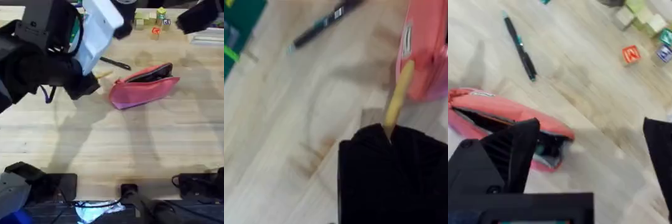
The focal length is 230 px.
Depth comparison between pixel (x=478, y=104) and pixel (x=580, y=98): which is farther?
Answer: Pixel (x=580, y=98).
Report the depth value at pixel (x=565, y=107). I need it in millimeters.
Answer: 447 millimeters.
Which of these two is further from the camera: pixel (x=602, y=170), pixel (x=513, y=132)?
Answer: Pixel (x=602, y=170).
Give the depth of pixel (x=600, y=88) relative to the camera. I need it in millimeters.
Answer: 450 millimeters.
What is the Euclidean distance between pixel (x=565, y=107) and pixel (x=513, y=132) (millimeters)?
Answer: 287 millimeters.
